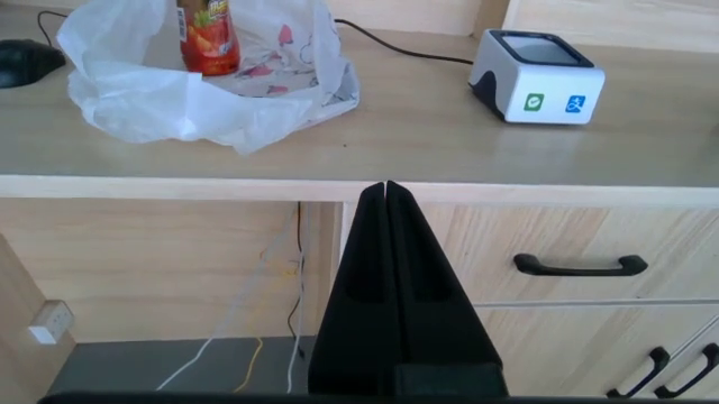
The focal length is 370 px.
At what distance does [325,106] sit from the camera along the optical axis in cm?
32.1

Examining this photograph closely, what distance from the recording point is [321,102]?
1.015 feet

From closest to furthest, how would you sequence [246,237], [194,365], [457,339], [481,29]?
[457,339] < [481,29] < [246,237] < [194,365]

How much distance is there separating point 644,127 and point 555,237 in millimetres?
175

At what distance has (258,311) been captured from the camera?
110.2cm

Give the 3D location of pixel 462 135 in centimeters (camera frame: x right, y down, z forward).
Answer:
(10.0, -6.8, 33.2)

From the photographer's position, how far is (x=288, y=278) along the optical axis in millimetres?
1013

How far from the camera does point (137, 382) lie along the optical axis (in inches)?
41.36

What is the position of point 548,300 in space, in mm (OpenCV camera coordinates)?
(198, 91, 364)

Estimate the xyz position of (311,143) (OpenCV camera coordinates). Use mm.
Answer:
(-34, -55, 301)

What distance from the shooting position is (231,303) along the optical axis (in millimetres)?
1065

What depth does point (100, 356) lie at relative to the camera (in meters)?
1.09

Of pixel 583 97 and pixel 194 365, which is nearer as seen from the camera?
pixel 583 97

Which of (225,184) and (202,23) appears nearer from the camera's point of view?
(225,184)

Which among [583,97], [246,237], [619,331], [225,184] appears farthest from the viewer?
[246,237]

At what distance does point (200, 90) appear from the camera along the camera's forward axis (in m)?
0.22

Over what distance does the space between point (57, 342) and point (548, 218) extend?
4.257ft

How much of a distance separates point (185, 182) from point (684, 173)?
0.41m

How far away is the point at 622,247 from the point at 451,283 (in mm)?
336

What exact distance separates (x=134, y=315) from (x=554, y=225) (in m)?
1.16

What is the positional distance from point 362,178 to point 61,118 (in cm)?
26.3

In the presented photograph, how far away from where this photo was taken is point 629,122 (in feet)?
1.22

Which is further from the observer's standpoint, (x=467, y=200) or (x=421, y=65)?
(x=421, y=65)
